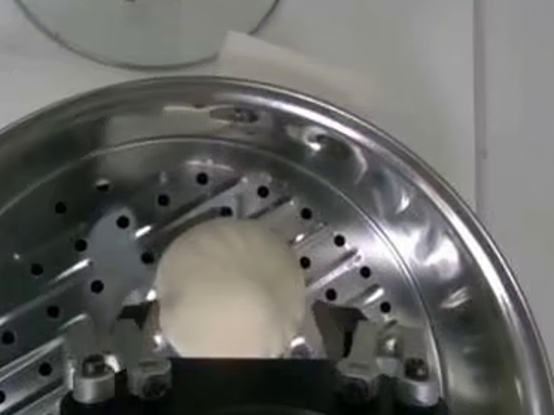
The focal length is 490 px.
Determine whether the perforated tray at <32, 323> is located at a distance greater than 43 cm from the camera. no
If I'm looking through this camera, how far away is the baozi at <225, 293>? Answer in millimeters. 234 mm
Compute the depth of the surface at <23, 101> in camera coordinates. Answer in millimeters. 391 mm
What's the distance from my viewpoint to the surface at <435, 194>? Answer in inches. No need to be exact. 9 in
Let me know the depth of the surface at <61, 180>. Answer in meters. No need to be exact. 0.25 m
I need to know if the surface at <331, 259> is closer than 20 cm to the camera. no
